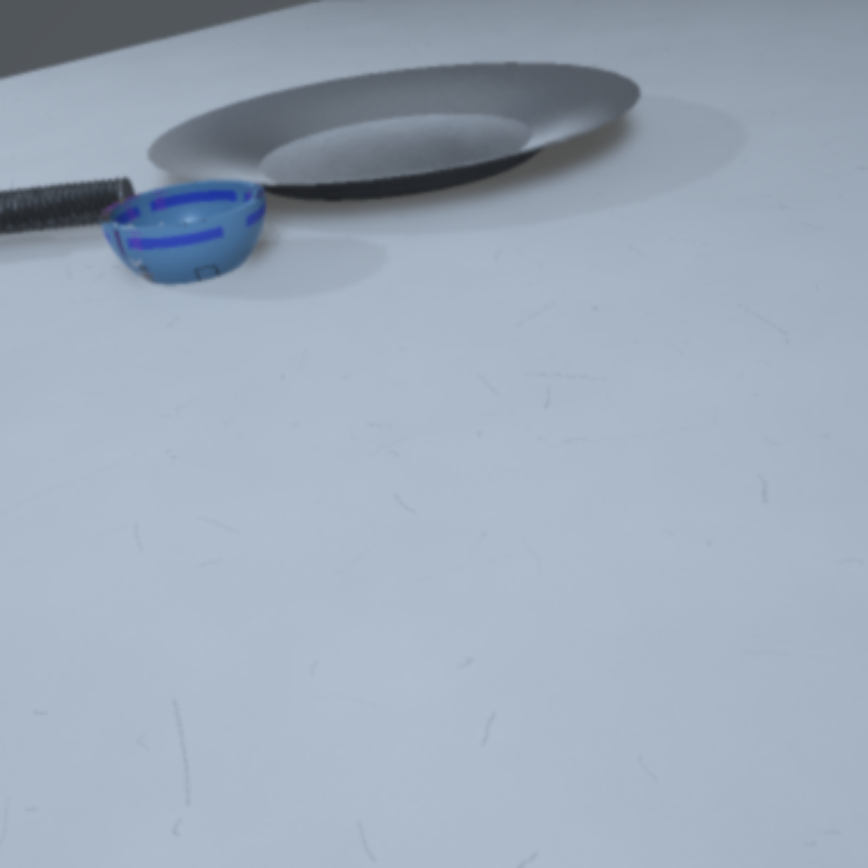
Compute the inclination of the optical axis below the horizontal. around 28 deg
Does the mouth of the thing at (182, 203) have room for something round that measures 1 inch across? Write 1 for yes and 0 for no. 1
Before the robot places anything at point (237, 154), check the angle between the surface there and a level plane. around 23 deg
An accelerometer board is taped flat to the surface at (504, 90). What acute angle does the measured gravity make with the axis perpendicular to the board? around 19 deg
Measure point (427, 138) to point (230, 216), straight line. around 6 inches
